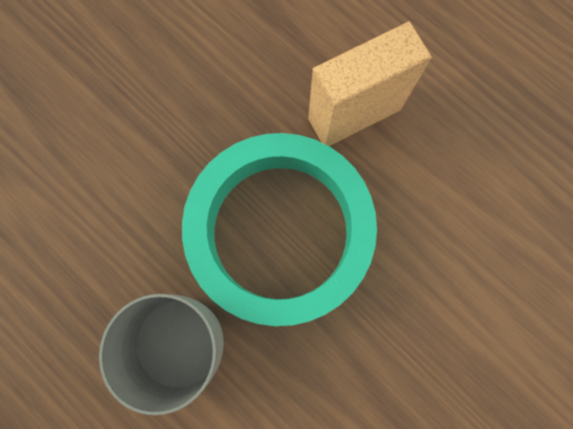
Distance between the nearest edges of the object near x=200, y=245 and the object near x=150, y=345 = 0.5 cm
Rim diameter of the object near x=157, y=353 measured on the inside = 5.1 cm
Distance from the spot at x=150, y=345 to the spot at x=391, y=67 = 18.9 cm
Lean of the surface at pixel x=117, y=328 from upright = 1 degree
